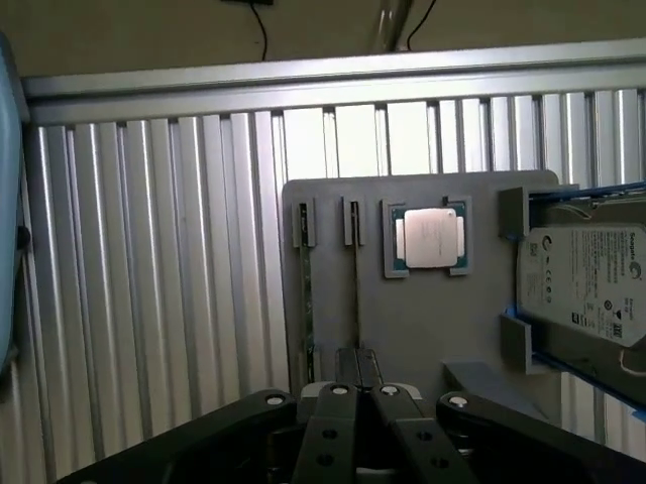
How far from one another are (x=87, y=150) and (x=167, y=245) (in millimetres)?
96

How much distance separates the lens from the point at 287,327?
1.009 ft

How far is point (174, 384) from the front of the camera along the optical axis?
0.310 metres

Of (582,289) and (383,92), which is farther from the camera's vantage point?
(383,92)

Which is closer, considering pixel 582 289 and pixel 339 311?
pixel 582 289

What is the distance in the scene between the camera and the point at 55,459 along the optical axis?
0.313 m

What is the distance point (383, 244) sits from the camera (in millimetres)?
297

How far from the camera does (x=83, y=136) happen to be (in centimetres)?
30.3

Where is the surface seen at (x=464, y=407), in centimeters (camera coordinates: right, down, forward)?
(3.6, 4.0, 9.9)

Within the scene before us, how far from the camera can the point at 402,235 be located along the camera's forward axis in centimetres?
28.5

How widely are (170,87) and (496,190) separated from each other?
0.258 meters

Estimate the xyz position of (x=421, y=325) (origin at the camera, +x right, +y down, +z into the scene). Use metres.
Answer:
(0.075, 0.059, 0.300)

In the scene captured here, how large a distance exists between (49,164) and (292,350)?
237 millimetres

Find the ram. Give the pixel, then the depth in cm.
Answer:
[356,282], 29.3 cm

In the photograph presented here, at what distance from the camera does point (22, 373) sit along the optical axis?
1.021ft

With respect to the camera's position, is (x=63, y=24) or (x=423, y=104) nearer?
(x=423, y=104)

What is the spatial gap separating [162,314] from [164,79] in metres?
0.180

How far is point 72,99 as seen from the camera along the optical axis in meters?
0.304
